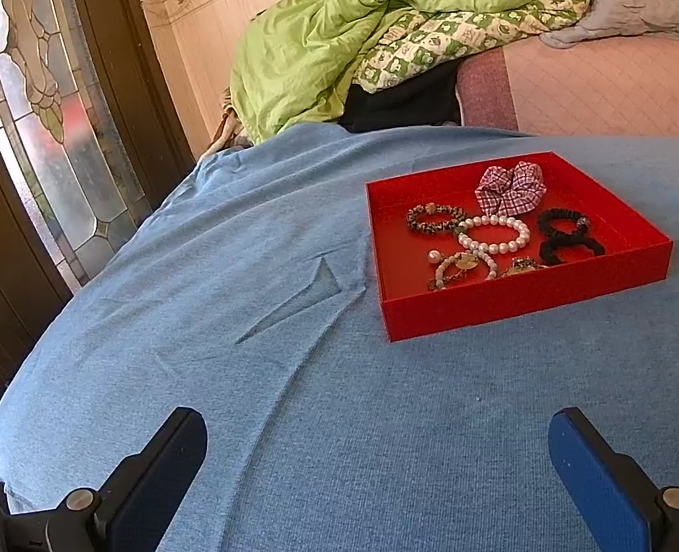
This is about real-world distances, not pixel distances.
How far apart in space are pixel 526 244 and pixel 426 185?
159 millimetres

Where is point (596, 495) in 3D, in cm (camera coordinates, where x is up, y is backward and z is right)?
(-4.9, -6.7, 5.6)

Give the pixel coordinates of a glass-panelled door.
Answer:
(32,50)

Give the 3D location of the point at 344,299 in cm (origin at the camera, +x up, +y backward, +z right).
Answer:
(-2.0, -34.1, 0.4)

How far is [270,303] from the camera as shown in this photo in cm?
36.3

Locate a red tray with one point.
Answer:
[521, 306]

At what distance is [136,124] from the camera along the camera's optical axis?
1.032 meters

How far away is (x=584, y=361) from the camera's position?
21.5cm

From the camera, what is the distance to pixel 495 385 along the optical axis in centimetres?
22.5

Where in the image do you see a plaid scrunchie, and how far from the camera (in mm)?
(512,187), 394 mm

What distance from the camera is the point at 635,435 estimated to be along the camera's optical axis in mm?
160

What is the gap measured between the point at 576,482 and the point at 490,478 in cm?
11.2

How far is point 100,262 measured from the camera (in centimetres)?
95.7

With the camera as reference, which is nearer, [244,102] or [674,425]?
[674,425]

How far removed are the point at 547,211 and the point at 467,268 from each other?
12.2 cm

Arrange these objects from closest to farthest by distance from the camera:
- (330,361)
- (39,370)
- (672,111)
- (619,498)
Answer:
1. (619,498)
2. (330,361)
3. (39,370)
4. (672,111)

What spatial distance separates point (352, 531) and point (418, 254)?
0.254 meters

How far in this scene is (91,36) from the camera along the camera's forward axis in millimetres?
832

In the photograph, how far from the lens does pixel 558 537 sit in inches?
5.43

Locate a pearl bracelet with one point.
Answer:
[494,235]

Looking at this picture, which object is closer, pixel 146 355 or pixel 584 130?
pixel 146 355
